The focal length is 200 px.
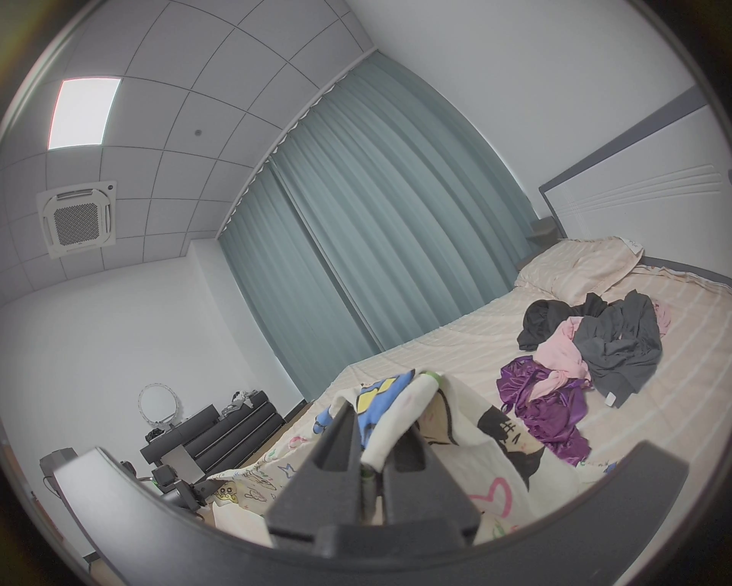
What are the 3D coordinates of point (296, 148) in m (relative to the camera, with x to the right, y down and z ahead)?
(-0.745, -1.573, 1.787)

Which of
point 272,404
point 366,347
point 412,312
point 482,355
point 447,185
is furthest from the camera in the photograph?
point 272,404

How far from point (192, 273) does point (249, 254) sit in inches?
44.43

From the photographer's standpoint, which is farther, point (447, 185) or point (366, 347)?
point (366, 347)

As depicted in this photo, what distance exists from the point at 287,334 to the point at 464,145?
2726mm

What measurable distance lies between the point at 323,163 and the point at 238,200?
1456 millimetres

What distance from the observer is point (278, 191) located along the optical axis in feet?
6.55

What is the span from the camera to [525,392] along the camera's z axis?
36.5cm

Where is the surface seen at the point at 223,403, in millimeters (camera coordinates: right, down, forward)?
(-1838, 1433, 2020)

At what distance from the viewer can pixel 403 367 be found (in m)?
1.08

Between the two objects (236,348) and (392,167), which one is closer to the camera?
(392,167)

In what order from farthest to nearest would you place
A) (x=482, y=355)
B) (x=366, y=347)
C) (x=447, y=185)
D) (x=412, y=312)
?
1. (x=366, y=347)
2. (x=412, y=312)
3. (x=447, y=185)
4. (x=482, y=355)

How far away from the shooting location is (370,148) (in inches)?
59.11

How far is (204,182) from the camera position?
5.507 feet

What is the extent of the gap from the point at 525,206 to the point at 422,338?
1.30 m

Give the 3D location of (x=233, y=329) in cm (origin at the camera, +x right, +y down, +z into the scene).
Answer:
(-175.9, 48.5, 231.7)

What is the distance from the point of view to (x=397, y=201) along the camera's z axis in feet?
5.02

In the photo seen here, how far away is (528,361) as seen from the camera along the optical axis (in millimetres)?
461

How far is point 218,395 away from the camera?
6.612ft

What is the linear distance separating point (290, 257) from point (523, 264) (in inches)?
87.14

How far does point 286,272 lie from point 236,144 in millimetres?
1543

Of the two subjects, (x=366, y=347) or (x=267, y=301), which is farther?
(x=267, y=301)

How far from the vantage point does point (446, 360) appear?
863 mm
